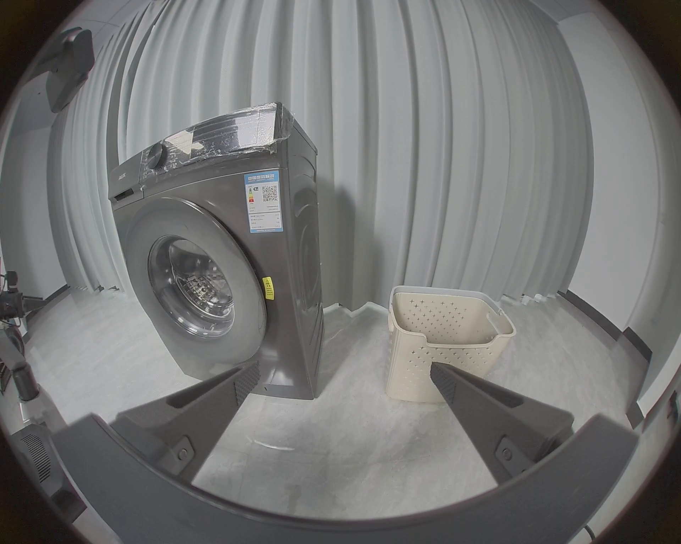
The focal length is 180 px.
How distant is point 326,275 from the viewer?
102.2 cm

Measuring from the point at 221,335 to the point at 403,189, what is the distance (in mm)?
950

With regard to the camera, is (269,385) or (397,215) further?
(397,215)

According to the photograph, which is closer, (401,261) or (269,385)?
(269,385)

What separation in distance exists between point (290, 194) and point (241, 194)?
0.093 m

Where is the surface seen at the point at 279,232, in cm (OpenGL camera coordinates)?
(-11.6, 7.5, -33.4)

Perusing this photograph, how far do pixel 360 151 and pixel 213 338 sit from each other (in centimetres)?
92.5

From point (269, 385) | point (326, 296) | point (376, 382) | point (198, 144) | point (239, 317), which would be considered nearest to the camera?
point (198, 144)

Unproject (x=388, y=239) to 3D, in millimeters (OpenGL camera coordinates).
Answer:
(256, 174, -956)

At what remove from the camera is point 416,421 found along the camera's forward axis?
1.628 ft

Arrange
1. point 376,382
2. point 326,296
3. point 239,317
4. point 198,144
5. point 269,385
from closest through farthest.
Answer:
point 198,144 < point 239,317 < point 269,385 < point 376,382 < point 326,296

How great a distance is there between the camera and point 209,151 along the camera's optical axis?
259mm

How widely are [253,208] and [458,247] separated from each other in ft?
3.460

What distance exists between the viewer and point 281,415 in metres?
0.528

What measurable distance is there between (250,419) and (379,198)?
1100 millimetres

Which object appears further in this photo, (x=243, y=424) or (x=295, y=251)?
(x=243, y=424)

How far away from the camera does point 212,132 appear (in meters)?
0.250

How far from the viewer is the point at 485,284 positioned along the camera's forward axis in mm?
1040

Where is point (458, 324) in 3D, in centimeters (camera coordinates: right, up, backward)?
(48.1, -21.8, -66.0)

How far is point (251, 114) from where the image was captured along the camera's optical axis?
24.3cm

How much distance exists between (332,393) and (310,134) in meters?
1.088

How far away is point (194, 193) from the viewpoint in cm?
29.8

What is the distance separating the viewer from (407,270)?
1.029 meters
